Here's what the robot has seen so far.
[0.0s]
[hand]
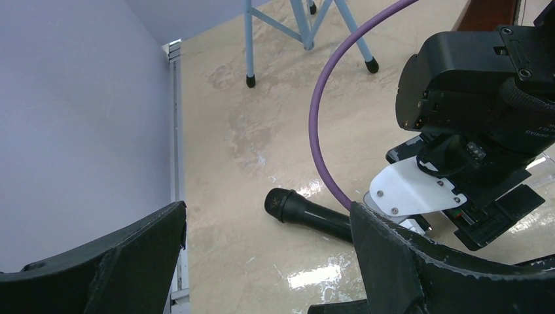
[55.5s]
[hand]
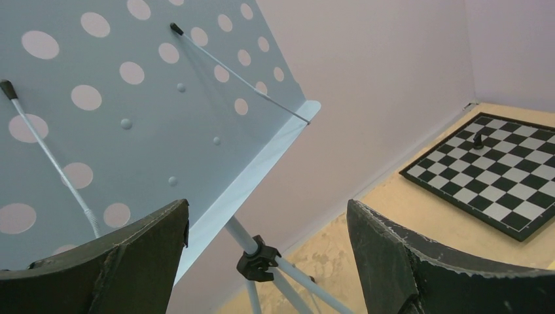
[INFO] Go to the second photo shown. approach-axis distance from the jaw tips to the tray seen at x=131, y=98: 0.12 m
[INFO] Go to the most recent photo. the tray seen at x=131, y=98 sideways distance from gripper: left 0.12 m
